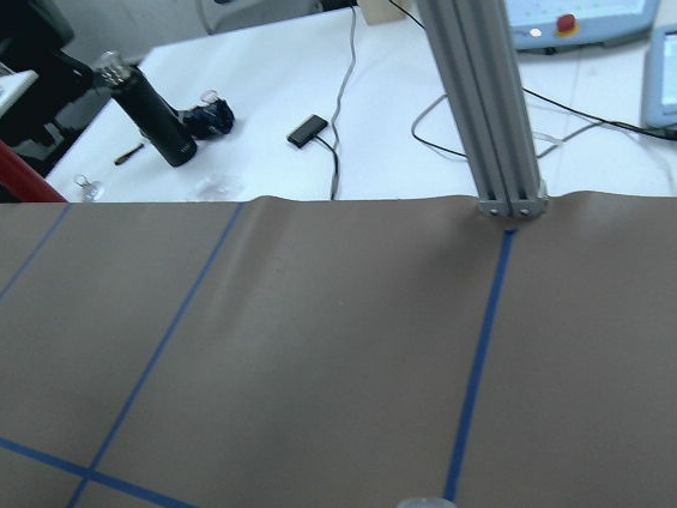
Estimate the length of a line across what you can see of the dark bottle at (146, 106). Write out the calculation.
True span ≈ 6.5 cm
Edge pixels: (132, 118), (158, 96)
Apparent span = √((158 − 132)² + (118 − 96)²) = 34 px
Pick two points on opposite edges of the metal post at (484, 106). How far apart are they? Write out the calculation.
True span ≈ 6.5 cm
Edge pixels: (453, 113), (522, 98)
Apparent span = √((522 − 453)² + (113 − 98)²) = 71 px
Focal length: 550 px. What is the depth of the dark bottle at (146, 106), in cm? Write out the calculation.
Distance = focal length × true span / apparent span = 550 × 6.5 / 34 = 105.1 cm
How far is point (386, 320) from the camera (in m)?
0.626
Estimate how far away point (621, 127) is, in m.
0.781
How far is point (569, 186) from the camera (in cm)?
73.0
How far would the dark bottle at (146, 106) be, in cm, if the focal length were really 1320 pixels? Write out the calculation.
Distance = focal length × true span / apparent span = 1320 × 6.5 / 34 = 252.4 cm
